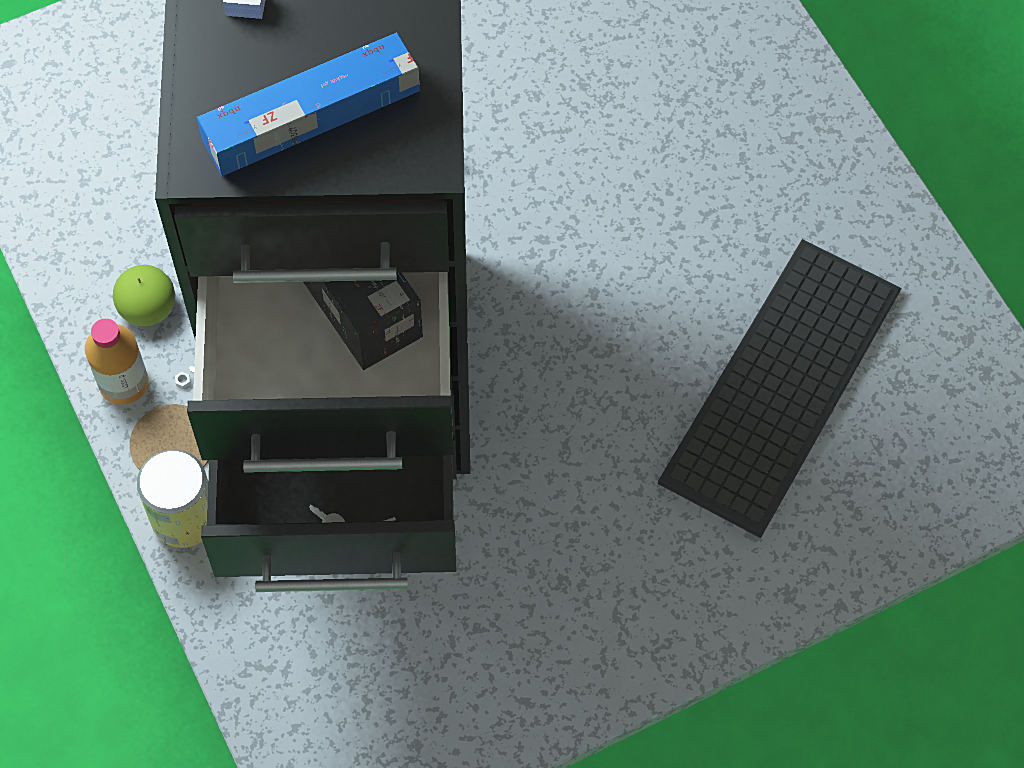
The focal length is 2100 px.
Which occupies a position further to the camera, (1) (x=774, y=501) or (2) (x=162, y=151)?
(1) (x=774, y=501)

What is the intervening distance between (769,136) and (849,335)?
29.0cm

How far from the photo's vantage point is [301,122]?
179.2cm

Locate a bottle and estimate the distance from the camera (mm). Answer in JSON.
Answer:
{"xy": [116, 362], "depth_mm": 2303}

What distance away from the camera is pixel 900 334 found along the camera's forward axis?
2436mm

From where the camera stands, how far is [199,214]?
180.1 centimetres

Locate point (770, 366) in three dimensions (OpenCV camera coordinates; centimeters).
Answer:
(29.6, -2.0, 239.9)

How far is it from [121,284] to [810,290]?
0.794 m

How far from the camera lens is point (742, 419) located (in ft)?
7.771

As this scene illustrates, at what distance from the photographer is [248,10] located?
186.4cm

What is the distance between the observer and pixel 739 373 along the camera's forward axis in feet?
7.854

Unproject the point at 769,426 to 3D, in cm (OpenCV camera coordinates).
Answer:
(29.1, 4.8, 236.5)

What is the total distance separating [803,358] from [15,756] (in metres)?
1.218

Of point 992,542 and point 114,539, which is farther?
point 114,539

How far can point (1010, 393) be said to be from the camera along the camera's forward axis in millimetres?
2405

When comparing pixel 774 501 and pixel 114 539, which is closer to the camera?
pixel 774 501

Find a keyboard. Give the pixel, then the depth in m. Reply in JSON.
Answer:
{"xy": [779, 388], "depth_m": 2.389}

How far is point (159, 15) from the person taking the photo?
2.618 meters

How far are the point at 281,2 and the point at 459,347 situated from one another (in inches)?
15.35
